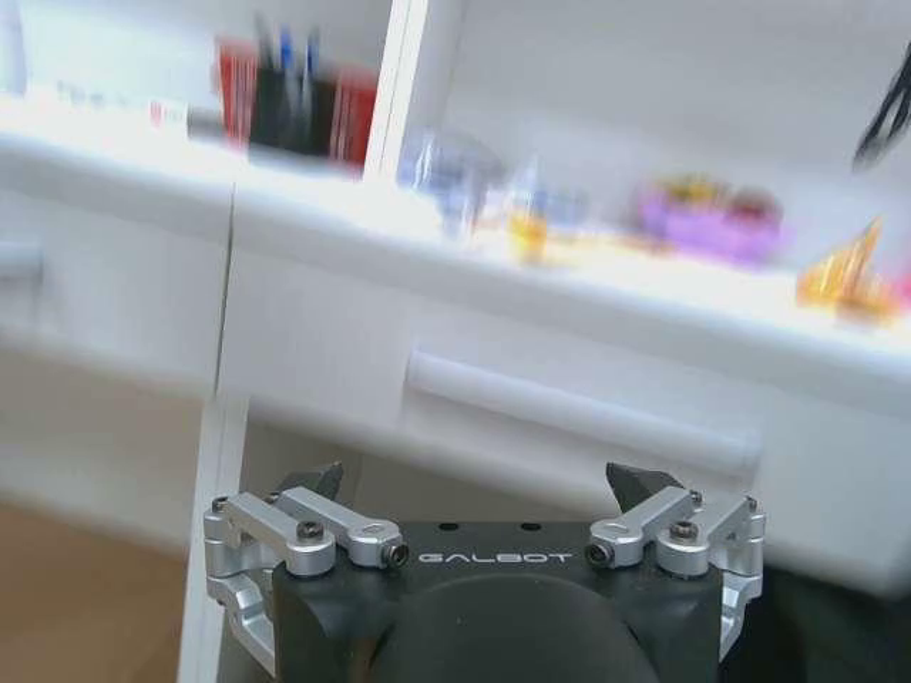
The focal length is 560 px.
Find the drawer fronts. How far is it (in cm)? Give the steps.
Location: (598, 413)
Opposite edges: (226, 319), (898, 511)
Apparent span = √((898 - 226)² + (511 - 319)²) = 699 px
Real span ≈ 44.3 cm
Distance from the camera = focal length · real span / apparent span = 560 · 44.3 / 699 = 35.5 cm
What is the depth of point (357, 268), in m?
0.350
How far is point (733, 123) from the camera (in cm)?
70.7
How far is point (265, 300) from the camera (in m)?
0.368
